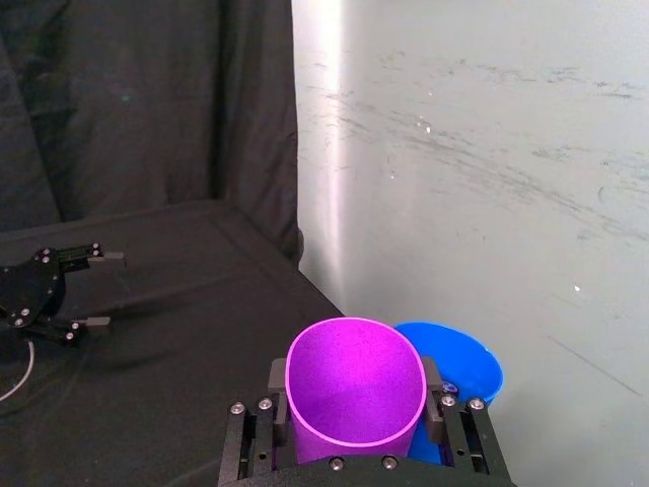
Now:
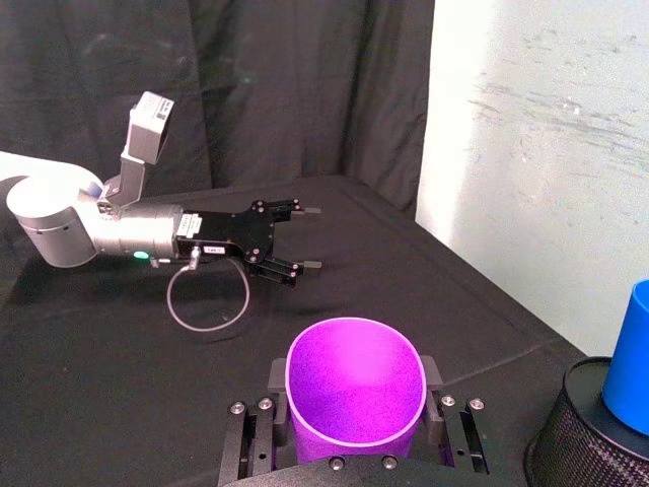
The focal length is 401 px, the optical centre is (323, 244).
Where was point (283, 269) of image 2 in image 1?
[57, 331]
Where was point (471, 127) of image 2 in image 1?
[346, 145]
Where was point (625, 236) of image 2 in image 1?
[477, 252]
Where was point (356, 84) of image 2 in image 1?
[220, 105]
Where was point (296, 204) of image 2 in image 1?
[95, 249]
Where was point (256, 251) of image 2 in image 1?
[25, 311]
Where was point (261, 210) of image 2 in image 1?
[45, 260]
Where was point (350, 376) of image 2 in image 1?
moved
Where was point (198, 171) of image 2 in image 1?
[39, 205]
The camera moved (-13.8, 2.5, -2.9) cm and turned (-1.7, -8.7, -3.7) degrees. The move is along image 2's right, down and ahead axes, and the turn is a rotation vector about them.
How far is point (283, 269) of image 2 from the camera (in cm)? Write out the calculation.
Same point in image 1: (57, 331)
Lens distortion: small
With the camera's turn undone = (57, 331) rotated by (1.7, 8.7, 3.7) degrees = (134, 298)
Shift in x = 134 − 283 = -149 px
Pixels from centre = 134 − 323 = -189 px
Depth = (focal length × move right − pixels from centre × move ahead) / shift = (401 × (-13.8) − (-189) × (-2.9)) / (-149) = (-5533.8 − 548.1) / (-149) = -6081.9 / (-149) = 40.8 cm
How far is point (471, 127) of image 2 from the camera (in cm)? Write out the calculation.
Same point in image 1: (346, 145)
Lens distortion: small
With the camera's turn undone = (346, 145) rotated by (1.7, 8.7, 3.7) degrees = (416, 134)
Shift in x = 416 − 471 = -55 px
Pixels from centre = 416 − 323 = 93 px
Depth = (focal length × move right − pixels from centre × move ahead) / shift = (401 × (-13.8) − 93 × (-2.9)) / (-55) = (-5533.8 − (-269.7)) / (-55) = -5264.1 / (-55) = 95.7 cm
